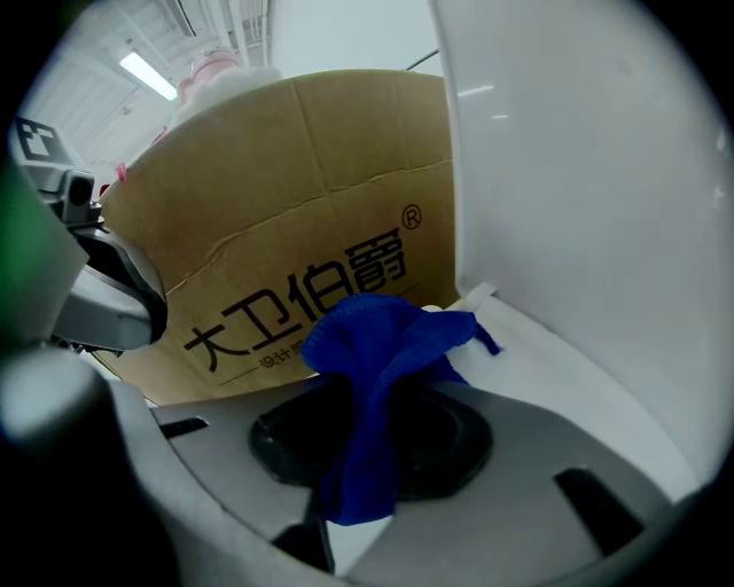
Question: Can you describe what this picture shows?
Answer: A grey and black robot gripper has a crumpled piece of blue fabric at its fingers, with a brown cardboard box printed with Chinese characters behind it.

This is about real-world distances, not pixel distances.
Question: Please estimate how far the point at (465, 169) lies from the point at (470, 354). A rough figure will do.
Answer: 13 cm

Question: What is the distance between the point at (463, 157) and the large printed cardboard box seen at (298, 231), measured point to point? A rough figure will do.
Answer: 17 cm

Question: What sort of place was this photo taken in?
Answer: Indoors, under a white ceiling with a light

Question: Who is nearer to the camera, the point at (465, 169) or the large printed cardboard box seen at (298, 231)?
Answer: the point at (465, 169)

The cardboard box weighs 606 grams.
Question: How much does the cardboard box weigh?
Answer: The cardboard box weighs 606 grams.

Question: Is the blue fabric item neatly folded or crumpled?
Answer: Crumpled

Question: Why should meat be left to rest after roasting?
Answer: Resting helps the meat hold on to its juices when it is cut.

